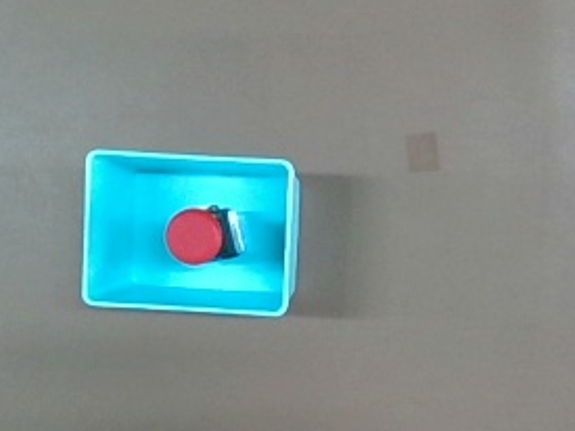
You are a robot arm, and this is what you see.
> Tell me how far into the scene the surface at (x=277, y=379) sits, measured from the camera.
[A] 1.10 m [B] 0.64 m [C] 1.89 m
B
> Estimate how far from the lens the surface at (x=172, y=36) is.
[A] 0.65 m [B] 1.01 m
A
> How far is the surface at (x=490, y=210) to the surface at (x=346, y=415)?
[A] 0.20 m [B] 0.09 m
A
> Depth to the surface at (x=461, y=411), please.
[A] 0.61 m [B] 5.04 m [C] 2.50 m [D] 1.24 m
A
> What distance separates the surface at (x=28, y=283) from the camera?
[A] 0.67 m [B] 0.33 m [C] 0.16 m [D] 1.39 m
A
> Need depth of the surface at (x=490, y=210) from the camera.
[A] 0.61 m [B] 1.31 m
A
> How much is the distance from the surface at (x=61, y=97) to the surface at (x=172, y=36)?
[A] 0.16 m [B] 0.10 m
B
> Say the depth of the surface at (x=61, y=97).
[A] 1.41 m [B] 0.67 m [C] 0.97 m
B
